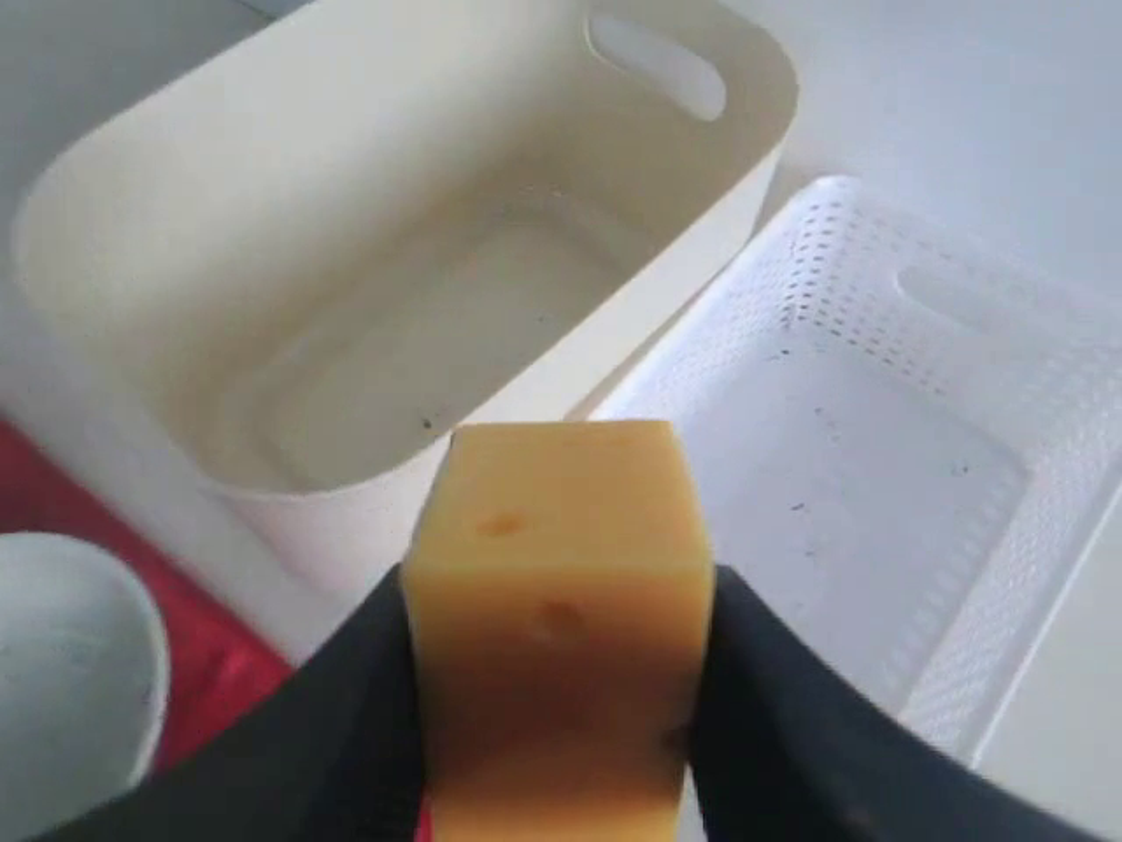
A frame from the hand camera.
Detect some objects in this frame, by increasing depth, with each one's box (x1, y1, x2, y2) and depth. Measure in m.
1. red cloth: [0, 421, 291, 768]; 0.334 m
2. white bowl: [0, 533, 170, 842]; 0.339 m
3. white plastic basket: [594, 179, 1122, 760]; 0.376 m
4. beige plastic bin: [16, 0, 798, 602]; 0.407 m

